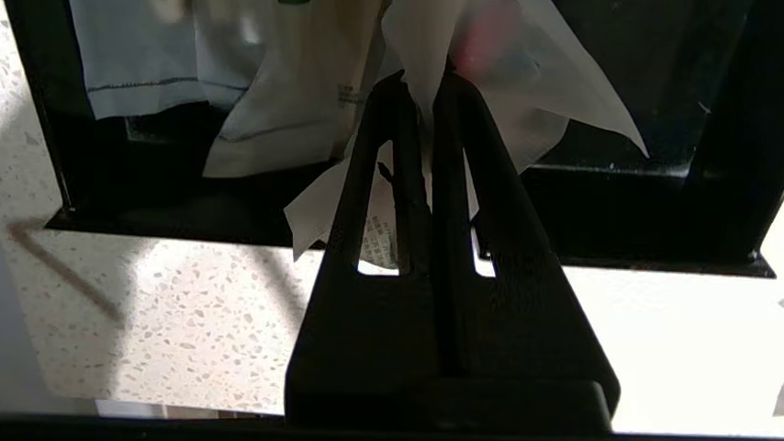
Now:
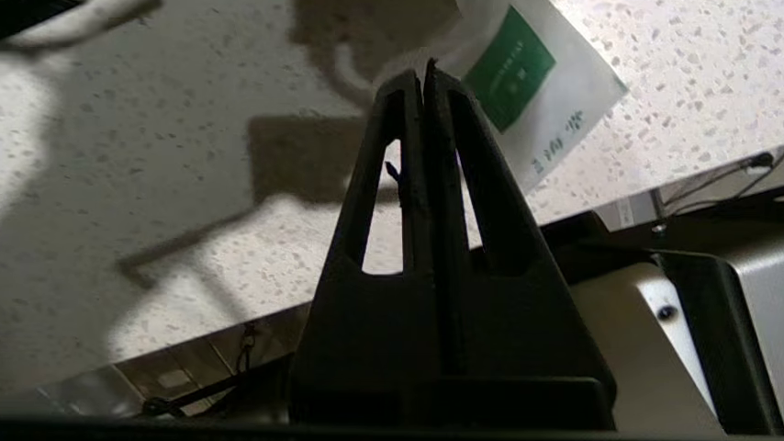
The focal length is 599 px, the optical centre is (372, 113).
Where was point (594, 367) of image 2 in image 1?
on the gripper
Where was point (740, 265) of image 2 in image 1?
out of view
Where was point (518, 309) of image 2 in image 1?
on the gripper
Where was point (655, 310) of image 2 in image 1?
out of view
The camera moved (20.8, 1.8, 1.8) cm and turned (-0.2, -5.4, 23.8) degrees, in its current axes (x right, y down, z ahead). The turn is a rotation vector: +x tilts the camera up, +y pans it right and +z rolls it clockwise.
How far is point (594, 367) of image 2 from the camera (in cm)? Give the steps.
Match in image 1: it moves with the camera, so can't triangulate
Depth by eye ≈ 6.9 cm
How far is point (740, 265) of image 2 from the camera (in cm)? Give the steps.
Match in image 1: out of view, so can't triangulate
Depth by eye ≈ 31.3 cm
